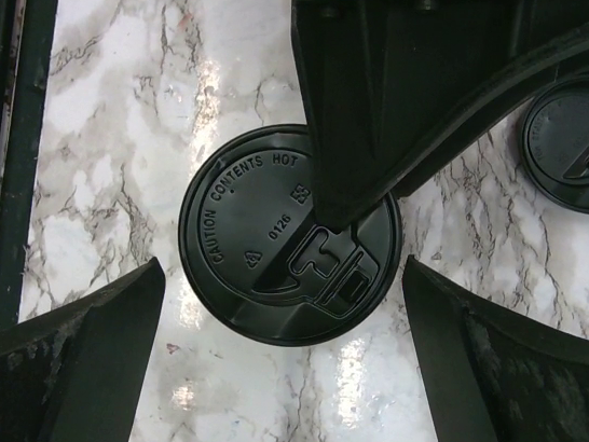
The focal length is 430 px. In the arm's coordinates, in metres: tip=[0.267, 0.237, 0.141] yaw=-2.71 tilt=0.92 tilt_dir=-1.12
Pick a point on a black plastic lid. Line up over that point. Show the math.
Black plastic lid: pixel (289, 281)
Where the gripper would land: (284, 270)
Gap right in the image ≈ 0.002 m
Gap up in the image ≈ -0.004 m
Image right, in the arm's axes = (cos(yaw), sin(yaw)) = (cos(-2.71), sin(-2.71)) = (-0.908, -0.418)
Image up, in the arm's axes = (-sin(yaw), cos(yaw)) = (0.418, -0.908)
Move = gap right · image right + gap up · image up = 0.002 · (-0.908, -0.418) + (-0.004) · (0.418, -0.908) = (-0.003, 0.003) m
New position = tip + move = (0.267, 0.237) + (-0.003, 0.003) = (0.264, 0.240) m
Distance to move = √((-0.003)² + 0.003²) = 0.004 m
Lined up already (within 0.02 m)? 0.004 < 0.02, so yes
